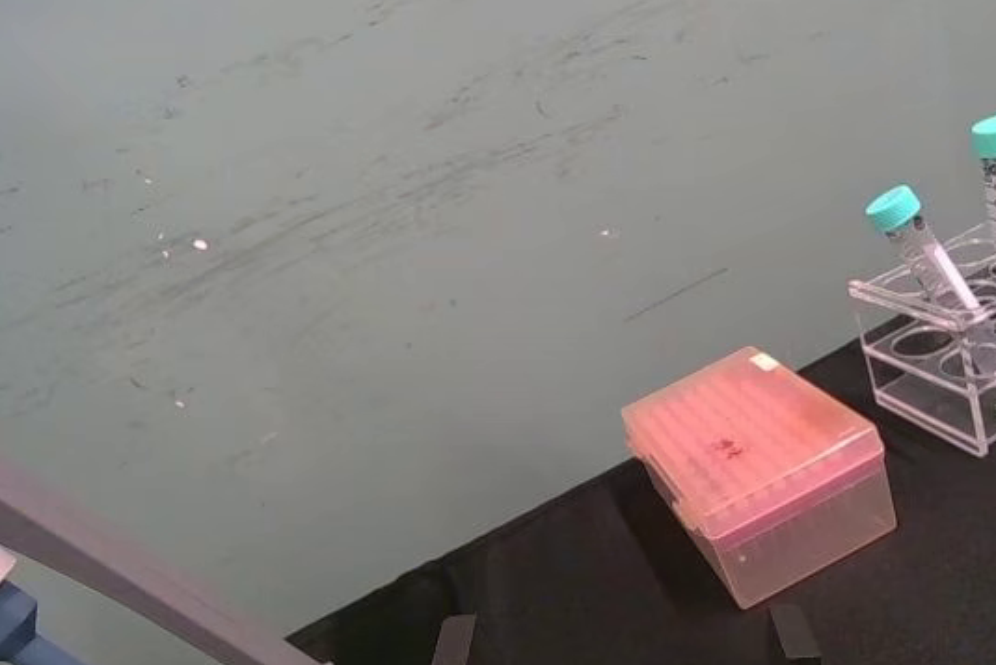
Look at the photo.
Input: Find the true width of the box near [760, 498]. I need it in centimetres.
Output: 9.0 centimetres
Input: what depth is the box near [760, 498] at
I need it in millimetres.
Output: 300 millimetres
